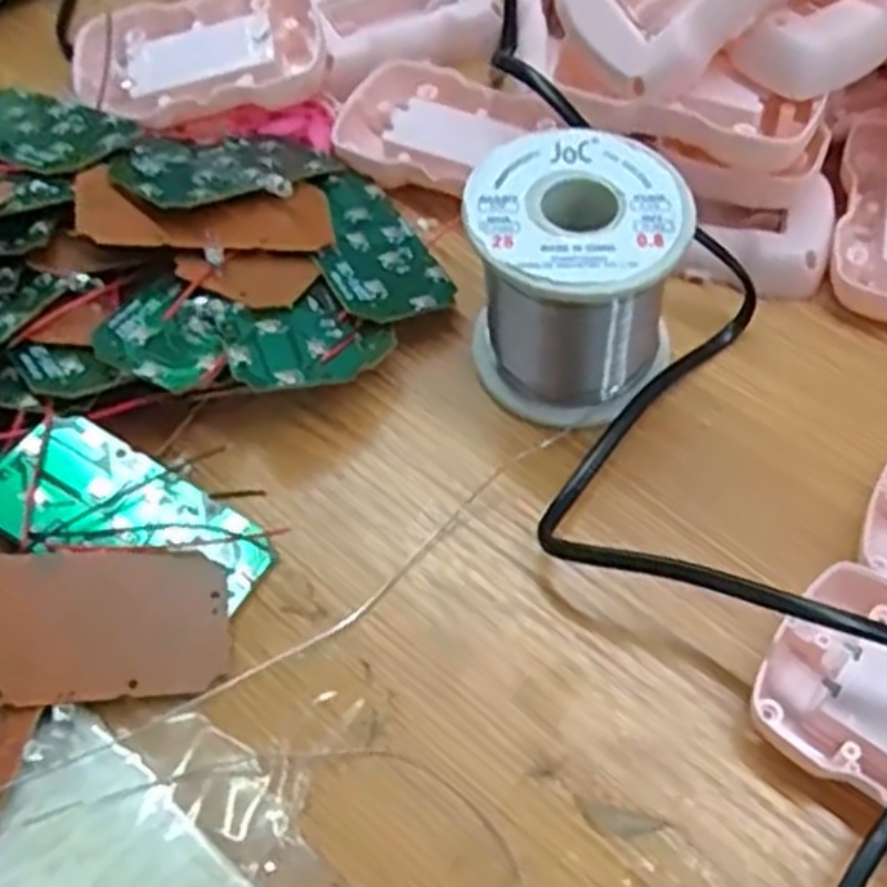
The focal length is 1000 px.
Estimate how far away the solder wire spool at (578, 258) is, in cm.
29.7
